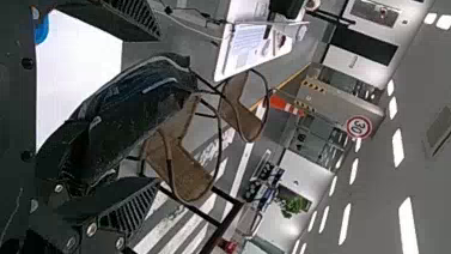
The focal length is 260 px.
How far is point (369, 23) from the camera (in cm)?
838.9
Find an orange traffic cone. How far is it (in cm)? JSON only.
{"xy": [279, 103], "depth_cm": 493.1}
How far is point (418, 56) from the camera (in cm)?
663.2
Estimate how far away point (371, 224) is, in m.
4.526
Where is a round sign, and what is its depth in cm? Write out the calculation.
Position in the image: (358, 124)
Opposite edges: (347, 127), (371, 127)
Span in pixels = 371 - 347 = 24 px
Physical span ≈ 43.4 cm
Depth = focal length × physical span / span in pixels = 260 × 43.4 / 24 = 470.2 cm
